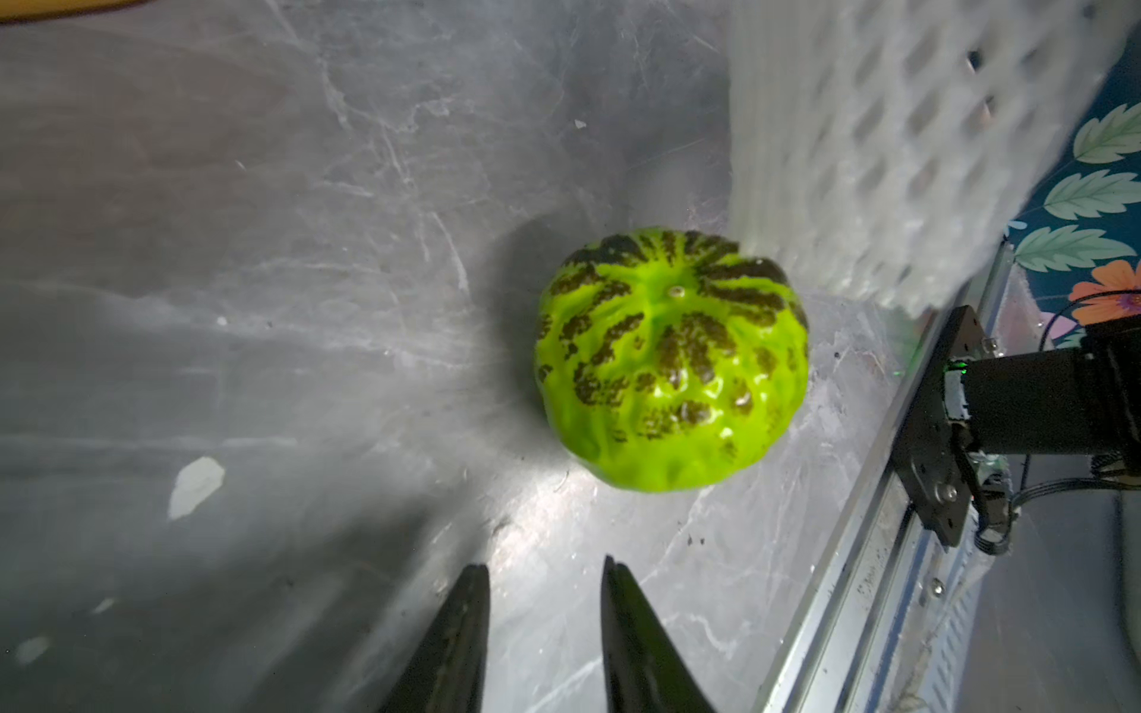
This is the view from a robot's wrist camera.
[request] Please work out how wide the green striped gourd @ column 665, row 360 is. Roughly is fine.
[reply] about 72 mm
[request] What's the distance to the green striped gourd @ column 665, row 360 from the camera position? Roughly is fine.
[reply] about 94 mm
